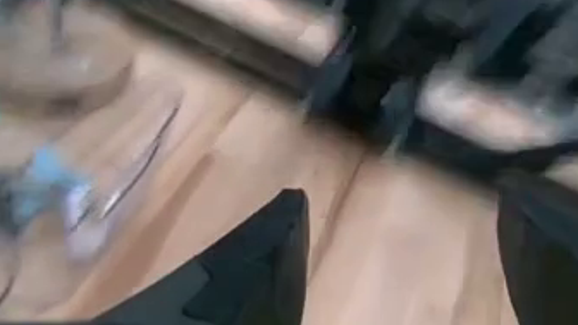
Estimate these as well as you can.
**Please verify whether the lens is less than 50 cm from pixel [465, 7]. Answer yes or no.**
yes

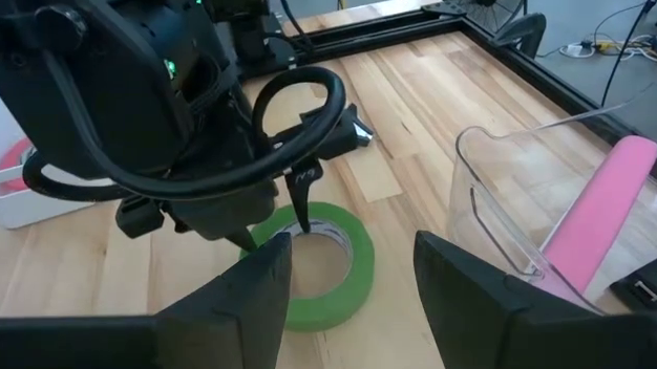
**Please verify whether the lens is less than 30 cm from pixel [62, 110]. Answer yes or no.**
yes

